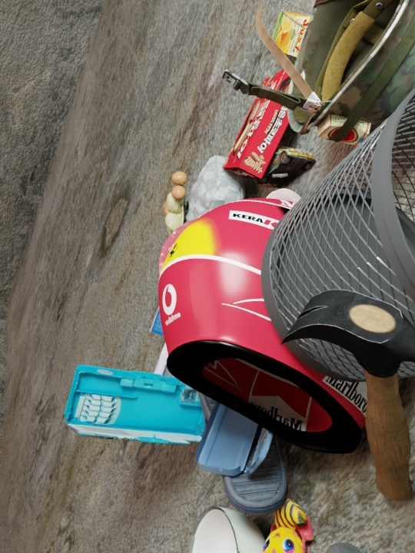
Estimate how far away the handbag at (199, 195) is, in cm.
117.6
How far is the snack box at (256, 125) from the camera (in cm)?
104.1
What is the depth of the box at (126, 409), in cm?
108.1
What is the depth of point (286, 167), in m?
0.989
